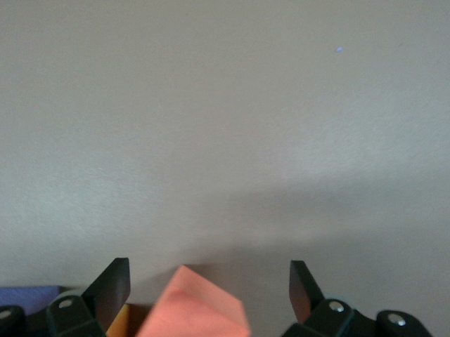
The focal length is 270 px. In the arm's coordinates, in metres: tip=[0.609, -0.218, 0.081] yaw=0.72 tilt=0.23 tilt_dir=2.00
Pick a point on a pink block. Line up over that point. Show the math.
Pink block: at (193, 308)
Spot straight below the gripper: (210, 252)
Gap right in the image ≈ -0.013 m
Gap up in the image ≈ -0.028 m
Image right, in the arm's axes = (cos(yaw), sin(yaw)) = (cos(0.72), sin(0.72)) = (0.752, 0.659)
Image up, in the arm's axes = (-sin(yaw), cos(yaw)) = (-0.659, 0.752)
Move = gap right × image right + gap up × image up = -0.013 × (0.752, 0.659) + (-0.028) × (-0.659, 0.752) = (0.009, -0.030) m
Goal = tip + move = (0.609, -0.218) + (0.009, -0.030) = (0.618, -0.248) m
Length of the move = √(0.009² + (-0.030)²) = 0.031 m
Lined up before moving (within 0.02 m)? 0.031 ≥ 0.02, so no
